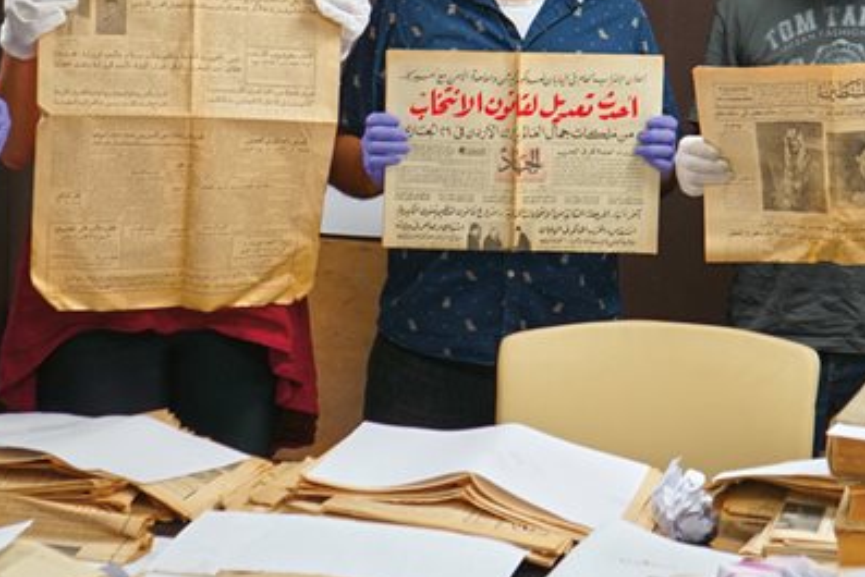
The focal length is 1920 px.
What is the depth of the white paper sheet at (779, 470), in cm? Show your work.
Opposite edges: (708, 481), (830, 469)
Actual size ≈ 13.6 cm
Apparent size = √((830 − 708)² + (481 − 469)²) = 123 px
Distance from the camera = focal length × actual size ÷ apparent size = 1920 × 13.6 ÷ 123 = 212.3 cm
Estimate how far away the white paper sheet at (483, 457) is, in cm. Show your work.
Opposite edges: (338, 442), (640, 493)
Actual size ≈ 35.7 cm
Apparent size = √((640 − 338)² + (493 − 442)²) = 306 px
Distance from the camera = focal length × actual size ÷ apparent size = 1920 × 35.7 ÷ 306 = 224.0 cm
